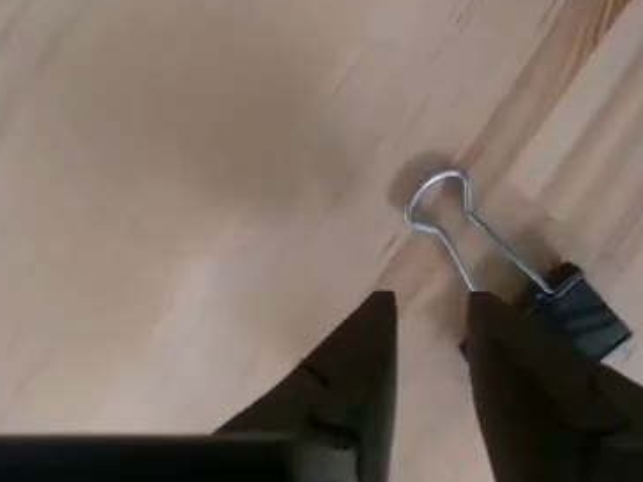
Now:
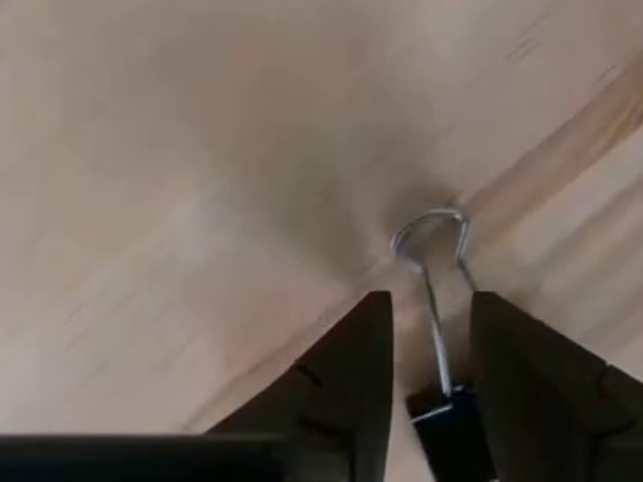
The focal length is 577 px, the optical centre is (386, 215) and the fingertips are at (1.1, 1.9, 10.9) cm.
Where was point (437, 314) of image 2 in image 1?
[464, 263]
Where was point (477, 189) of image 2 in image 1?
[468, 145]
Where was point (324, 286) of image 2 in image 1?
[357, 270]
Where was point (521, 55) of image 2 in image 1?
[467, 18]
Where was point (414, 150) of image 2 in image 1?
[400, 130]
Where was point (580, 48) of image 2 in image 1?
out of view
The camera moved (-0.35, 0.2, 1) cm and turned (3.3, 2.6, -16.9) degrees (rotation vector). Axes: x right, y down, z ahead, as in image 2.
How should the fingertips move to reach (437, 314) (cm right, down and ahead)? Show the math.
Same point in image 1: (464, 263)
Lens distortion: small
Without the rotation = (464, 263) rotated by (-3.3, -2.6, 16.9) degrees = (416, 313)
Shift in x = 416 - 437 = -21 px
Pixels from centre = 416 - 386 = 30 px
Depth = (focal length * move right - pixels from centre * move ahead) / shift = (577 * (-0.35) - 30 * 1) / (-21) = (-201.95 - 30) / (-21) = -231.95 / (-21) = 11.0 cm
Right of the camera = (x - centre x) * depth / focal length = (437 - 386) * 11.0 / 577 = 1.0 cm
Down from the camera = (y - centre y) * depth / focal length = (314 - 215) * 11.0 / 577 = 1.9 cm
From the fingertips = (right, down, depth) - fingertips = (1.0, 1.9, 11.0) - (1.1, 1.9, 10.9) = (-0.1, 0.0, 0.1) cm
Between the fingers? yes
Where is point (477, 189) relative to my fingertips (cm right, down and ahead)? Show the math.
Same point in image 1: (468, 145)
Lens distortion: small
Without the rotation = (468, 145) rotated by (-3.3, -2.6, 16.9) degrees = (453, 201)
Shift in x = 453 - 477 = -24 px
Pixels from centre = 453 - 386 = 67 px
Depth = (focal length * move right - pixels from centre * move ahead) / shift = (577 * (-0.35) - 67 * 1) / (-24) = (-201.95 - 67) / (-24) = -268.95 / (-24) = 11.2 cm
Right of the camera = (x - centre x) * depth / focal length = (477 - 386) * 11.2 / 577 = 1.8 cm
Down from the camera = (y - centre y) * depth / focal length = (189 - 215) * 11.2 / 577 = -0.5 cm
From the fingertips = (right, down, depth) - fingertips = (1.8, -0.5, 11.2) - (1.1, 1.9, 10.9) = (0.7, -2.4, 0.3) cm
Between the fingers? no
